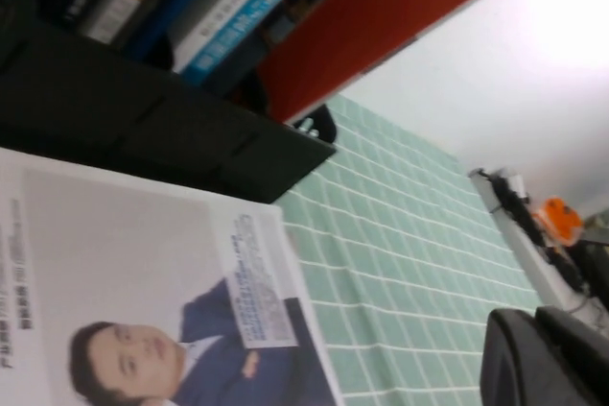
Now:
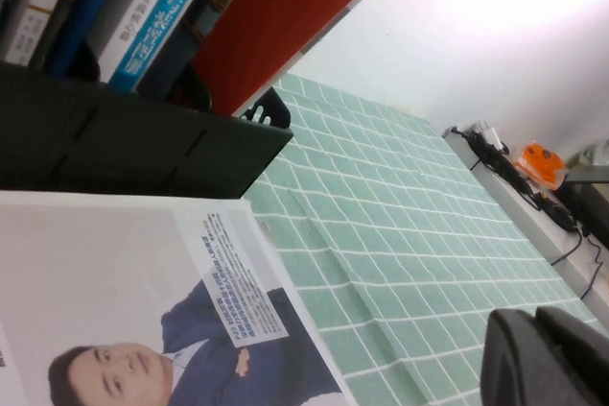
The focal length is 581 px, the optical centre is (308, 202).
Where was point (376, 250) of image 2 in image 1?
[390, 277]
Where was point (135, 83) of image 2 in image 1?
[203, 78]
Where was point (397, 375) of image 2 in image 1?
[392, 404]
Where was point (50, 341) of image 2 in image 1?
[80, 310]
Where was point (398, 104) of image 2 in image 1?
[432, 135]
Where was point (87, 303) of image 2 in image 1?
[119, 280]
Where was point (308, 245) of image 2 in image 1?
[327, 261]
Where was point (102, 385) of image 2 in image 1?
[117, 363]
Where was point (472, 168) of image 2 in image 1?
[492, 212]
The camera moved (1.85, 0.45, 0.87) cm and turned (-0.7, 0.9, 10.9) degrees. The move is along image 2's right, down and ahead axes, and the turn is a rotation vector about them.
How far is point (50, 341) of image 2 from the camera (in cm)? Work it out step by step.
In image 1: (80, 310)
Lens distortion: small
Corrected for the turn = (80, 310) rotated by (0.7, -0.9, -10.9) degrees = (94, 345)
Disparity in x = 94 − 50 = 44 px
Pixels from centre = 94 − 308 = -214 px
Depth = (focal length × move right − pixels from centre × move ahead) / disparity = (581 × 1.85 − (-214) × 0.87) / 44 = (1074.85 − (-186.18)) / 44 = 1261.03 / 44 = 28.7 cm
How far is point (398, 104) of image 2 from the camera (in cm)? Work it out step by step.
In image 1: (432, 135)
Lens distortion: small
Corrected for the turn = (432, 135) rotated by (0.7, -0.9, -10.9) degrees = (407, 107)
Disparity in x = 407 − 398 = 9 px, too small to triangulate
Depth ≈ 109.7 cm
